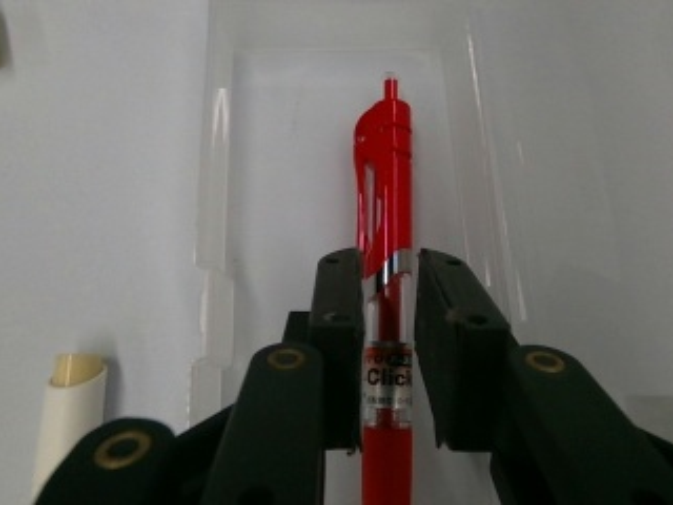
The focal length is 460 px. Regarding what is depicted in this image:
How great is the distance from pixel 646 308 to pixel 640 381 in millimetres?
20

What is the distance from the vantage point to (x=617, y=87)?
141mm

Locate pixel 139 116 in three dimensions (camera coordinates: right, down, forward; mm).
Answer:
(-59, -41, 137)

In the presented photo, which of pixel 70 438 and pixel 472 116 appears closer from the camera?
pixel 70 438

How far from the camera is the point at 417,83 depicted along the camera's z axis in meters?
0.14

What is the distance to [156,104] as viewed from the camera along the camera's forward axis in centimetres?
13.8

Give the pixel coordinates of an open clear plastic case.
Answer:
[245, 158]

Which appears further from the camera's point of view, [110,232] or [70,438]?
[110,232]

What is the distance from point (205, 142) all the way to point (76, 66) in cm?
4.9

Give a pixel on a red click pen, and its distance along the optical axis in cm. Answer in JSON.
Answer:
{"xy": [385, 158], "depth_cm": 9.9}

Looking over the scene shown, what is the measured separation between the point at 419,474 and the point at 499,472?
49mm

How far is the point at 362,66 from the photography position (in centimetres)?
14.2

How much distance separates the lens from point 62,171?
132 mm

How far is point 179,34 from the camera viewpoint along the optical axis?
0.14 meters

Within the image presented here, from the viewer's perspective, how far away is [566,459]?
1.92 inches

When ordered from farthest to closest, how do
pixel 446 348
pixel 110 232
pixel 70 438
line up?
pixel 110 232, pixel 70 438, pixel 446 348

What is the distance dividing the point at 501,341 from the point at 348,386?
0.03m

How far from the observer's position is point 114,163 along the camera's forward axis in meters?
0.13

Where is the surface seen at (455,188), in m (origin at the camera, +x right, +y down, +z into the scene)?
(0.034, -0.019, 0.132)
